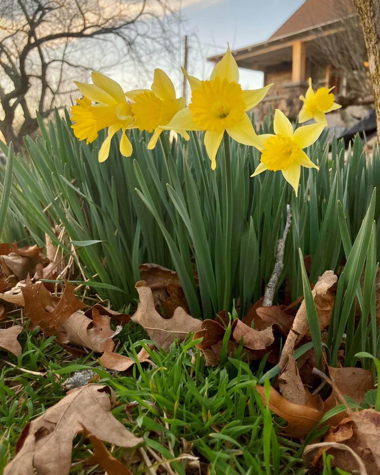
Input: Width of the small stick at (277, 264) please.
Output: About 0.6 cm.
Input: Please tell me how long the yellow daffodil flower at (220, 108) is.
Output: About 7.8 cm.
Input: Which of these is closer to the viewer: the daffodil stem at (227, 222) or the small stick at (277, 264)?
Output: The daffodil stem.
